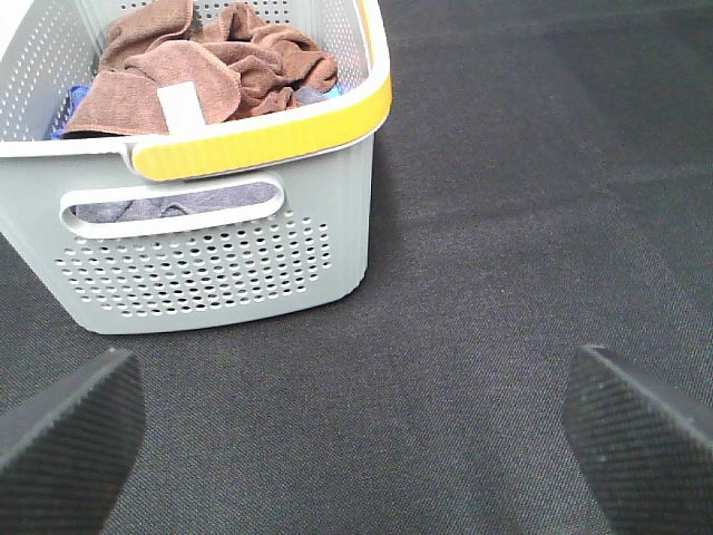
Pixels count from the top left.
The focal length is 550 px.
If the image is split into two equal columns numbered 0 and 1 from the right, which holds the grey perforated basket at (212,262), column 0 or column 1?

Column 1

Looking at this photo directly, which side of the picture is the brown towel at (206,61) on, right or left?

Left

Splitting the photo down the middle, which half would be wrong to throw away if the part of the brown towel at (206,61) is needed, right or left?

Left

